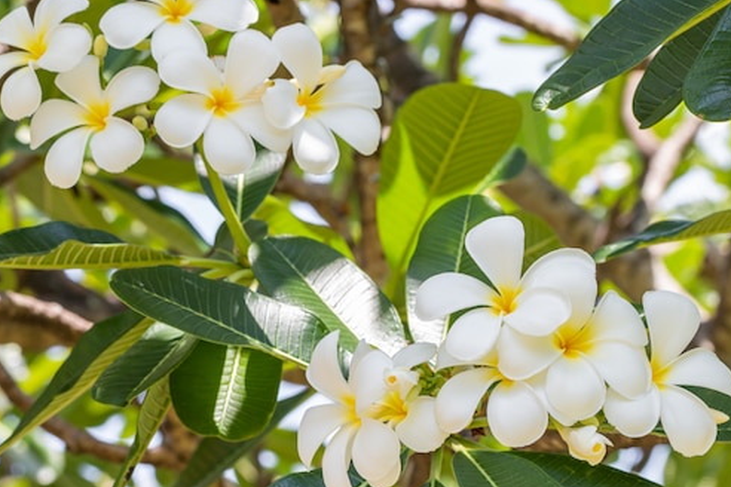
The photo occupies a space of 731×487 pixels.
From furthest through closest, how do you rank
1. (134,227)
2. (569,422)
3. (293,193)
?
(134,227), (293,193), (569,422)

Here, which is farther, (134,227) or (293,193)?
(134,227)

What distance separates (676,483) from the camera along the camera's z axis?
2.04 meters

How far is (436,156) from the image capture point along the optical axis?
1.16 m

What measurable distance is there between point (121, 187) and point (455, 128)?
505mm

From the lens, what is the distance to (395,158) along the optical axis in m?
1.17

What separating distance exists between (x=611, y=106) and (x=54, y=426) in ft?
4.83

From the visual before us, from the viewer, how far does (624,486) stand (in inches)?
30.7

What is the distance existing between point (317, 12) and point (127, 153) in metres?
2.20

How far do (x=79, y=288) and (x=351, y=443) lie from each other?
1.35 metres

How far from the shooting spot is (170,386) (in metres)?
0.91

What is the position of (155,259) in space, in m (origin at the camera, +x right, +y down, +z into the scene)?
(-0.17, 0.01, 0.95)

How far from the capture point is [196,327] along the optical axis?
798mm

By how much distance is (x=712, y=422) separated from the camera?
2.32 ft

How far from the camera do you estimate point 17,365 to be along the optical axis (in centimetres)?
249

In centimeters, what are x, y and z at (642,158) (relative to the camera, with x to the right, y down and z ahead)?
(53, -16, 223)

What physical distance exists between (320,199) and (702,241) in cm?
107

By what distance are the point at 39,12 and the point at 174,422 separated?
64 centimetres

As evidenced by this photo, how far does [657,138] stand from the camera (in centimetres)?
234

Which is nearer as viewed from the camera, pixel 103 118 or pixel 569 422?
pixel 569 422

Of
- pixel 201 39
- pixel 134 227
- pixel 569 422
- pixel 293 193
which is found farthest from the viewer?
pixel 134 227

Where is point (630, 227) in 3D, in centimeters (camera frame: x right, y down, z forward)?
(43, -3, 189)

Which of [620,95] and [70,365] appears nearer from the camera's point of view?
[70,365]
